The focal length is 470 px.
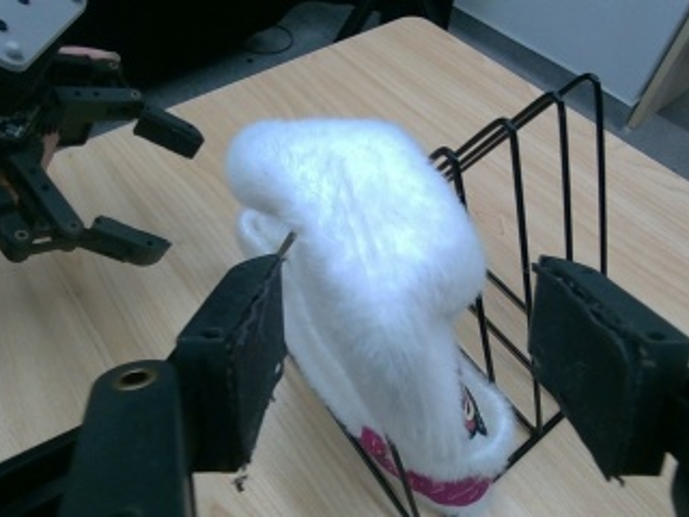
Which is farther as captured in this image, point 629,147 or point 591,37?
point 591,37

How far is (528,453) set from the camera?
28.0cm

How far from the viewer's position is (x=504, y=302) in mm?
341

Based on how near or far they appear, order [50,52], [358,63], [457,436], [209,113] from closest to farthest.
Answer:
1. [457,436]
2. [50,52]
3. [209,113]
4. [358,63]

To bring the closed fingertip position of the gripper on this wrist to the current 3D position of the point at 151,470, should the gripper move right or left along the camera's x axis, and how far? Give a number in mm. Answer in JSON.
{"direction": "left", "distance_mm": 35}

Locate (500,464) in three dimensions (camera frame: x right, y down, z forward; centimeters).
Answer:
(7.2, 9.5, 21.2)

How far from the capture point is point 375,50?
0.54m

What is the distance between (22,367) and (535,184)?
1.377ft

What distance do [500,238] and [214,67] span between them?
1.50 m

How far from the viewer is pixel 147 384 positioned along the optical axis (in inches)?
2.58

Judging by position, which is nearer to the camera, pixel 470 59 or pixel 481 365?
pixel 481 365

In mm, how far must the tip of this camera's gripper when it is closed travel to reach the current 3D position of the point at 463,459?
125

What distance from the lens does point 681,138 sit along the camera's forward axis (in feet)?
4.33

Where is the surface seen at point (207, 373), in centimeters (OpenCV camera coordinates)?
(-2.0, 1.7, 6.9)

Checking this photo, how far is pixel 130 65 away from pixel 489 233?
4.829 feet

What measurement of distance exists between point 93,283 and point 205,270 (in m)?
0.08

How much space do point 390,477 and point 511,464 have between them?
73 millimetres

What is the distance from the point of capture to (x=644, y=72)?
4.061 feet

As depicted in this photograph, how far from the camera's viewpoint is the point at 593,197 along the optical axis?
40.2 cm

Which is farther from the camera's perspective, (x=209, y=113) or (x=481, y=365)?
(x=209, y=113)

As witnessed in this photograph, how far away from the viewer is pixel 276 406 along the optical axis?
0.30m

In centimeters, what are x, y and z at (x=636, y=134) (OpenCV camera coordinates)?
(86.0, -36.5, 133.0)

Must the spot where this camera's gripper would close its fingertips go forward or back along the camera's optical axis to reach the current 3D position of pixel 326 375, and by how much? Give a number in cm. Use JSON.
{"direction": "forward", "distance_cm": 15.6}

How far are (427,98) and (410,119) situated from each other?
0.04 meters

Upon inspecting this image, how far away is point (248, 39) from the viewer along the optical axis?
1.71 meters

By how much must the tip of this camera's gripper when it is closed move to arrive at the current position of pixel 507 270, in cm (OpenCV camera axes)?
(11.2, 0.3, 24.6)

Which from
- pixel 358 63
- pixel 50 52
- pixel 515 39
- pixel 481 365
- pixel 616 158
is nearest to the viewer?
pixel 50 52
